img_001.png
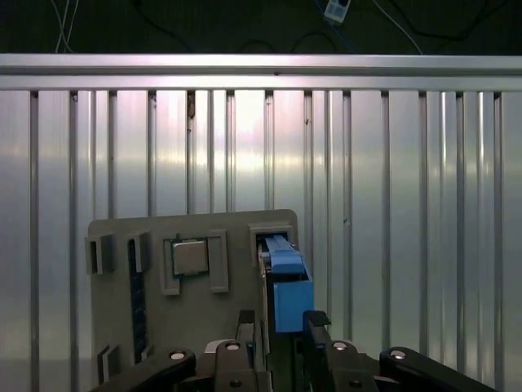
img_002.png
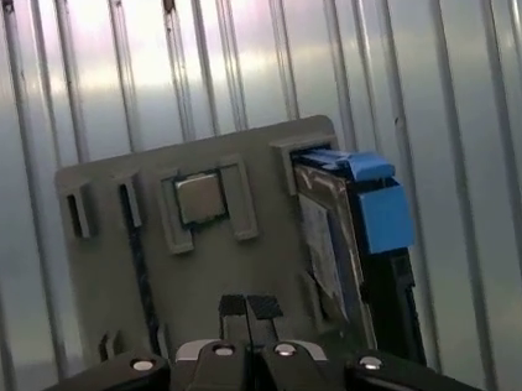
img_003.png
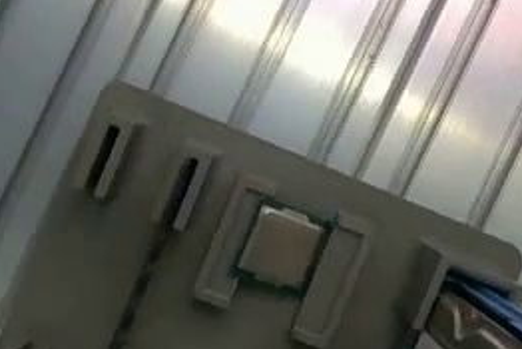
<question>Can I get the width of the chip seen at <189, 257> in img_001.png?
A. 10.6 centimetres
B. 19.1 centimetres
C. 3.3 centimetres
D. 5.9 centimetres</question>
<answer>C.</answer>
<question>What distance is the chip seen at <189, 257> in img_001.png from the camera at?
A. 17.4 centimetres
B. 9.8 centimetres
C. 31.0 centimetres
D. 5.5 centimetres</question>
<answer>C.</answer>
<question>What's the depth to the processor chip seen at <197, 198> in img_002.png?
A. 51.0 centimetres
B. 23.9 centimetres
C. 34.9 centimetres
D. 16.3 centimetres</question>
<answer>C.</answer>
